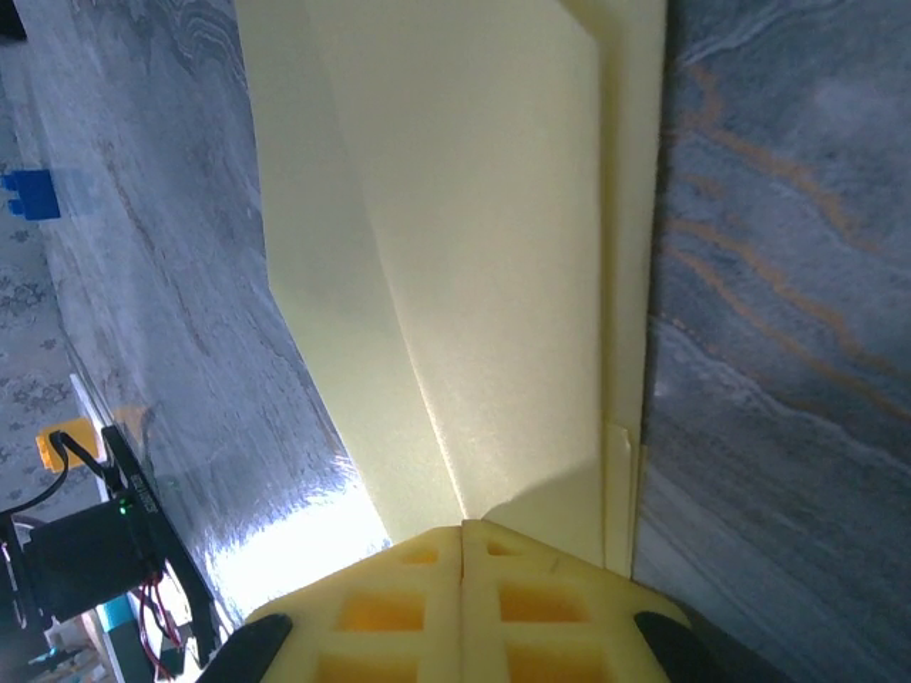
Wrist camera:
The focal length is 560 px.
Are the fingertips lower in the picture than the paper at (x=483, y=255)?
Yes.

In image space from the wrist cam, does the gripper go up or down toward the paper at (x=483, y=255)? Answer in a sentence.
For the jaws to point directly at the paper at (x=483, y=255), the camera frame direction is up.

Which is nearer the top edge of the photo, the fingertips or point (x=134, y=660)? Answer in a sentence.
The fingertips are closer to the top edge than point (x=134, y=660).

